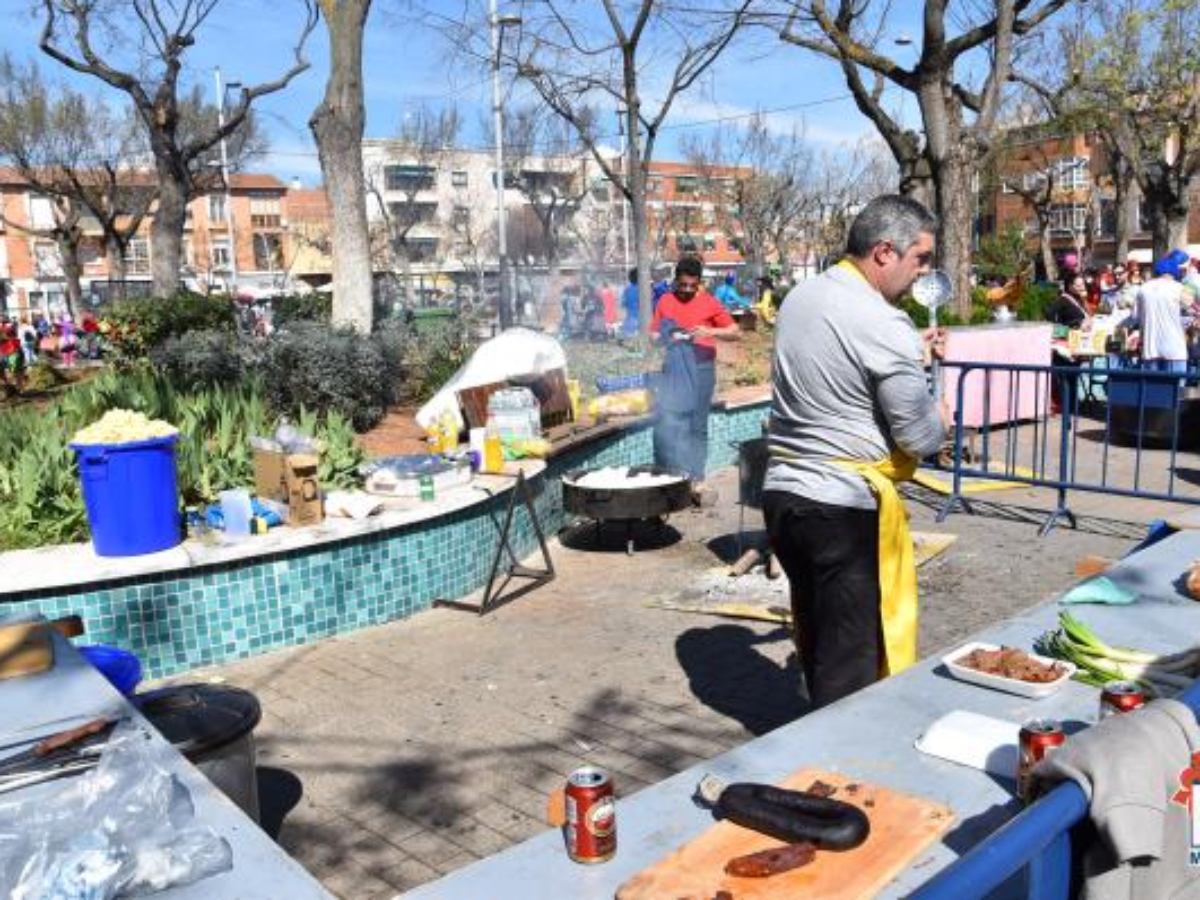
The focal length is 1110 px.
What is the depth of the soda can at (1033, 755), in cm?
225.6
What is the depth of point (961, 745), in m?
2.53
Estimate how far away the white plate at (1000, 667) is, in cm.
289.6
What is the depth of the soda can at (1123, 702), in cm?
245.7
